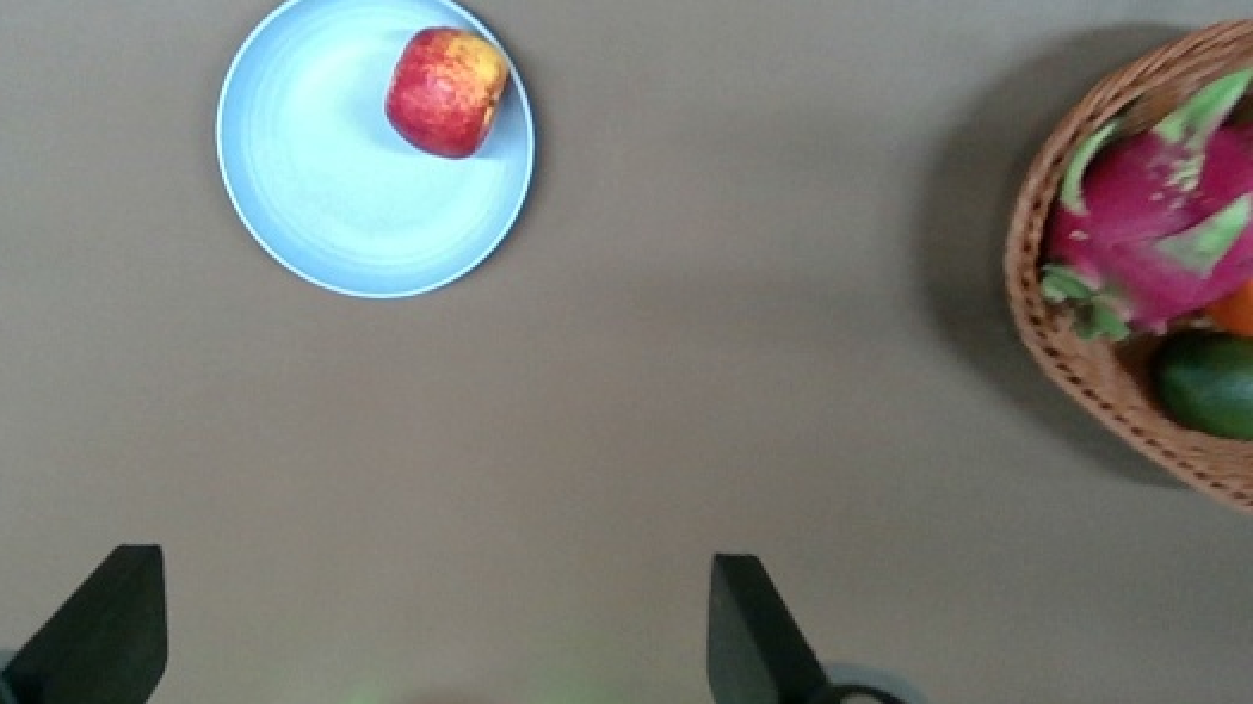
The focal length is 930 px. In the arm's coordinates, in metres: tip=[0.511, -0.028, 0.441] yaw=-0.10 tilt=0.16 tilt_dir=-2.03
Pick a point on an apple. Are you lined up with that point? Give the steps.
Apple: at (449, 70)
Where the gripper would land: (519, 194)
Gap right in the image ~ -0.036 m
Gap up in the image ~ 0.079 m
Image right, in the arm's axes = (cos(yaw), sin(yaw)) = (cos(-0.10), sin(-0.10)) = (0.995, -0.100)
Image up, in the arm's axes = (-sin(yaw), cos(yaw)) = (0.100, 0.995)
Move = gap right * image right + gap up * image up = -0.036 * (0.995, -0.100) + 0.079 * (0.100, 0.995) = (-0.028, 0.082) m
Goal = tip + move = (0.511, -0.028) + (-0.028, 0.082) = (0.483, 0.054) m
Distance to move = sqrt((-0.028)**2 + 0.082**2) = 0.087 m
Lined up (within 0.02 m)? 0.087 >= 0.02, so no
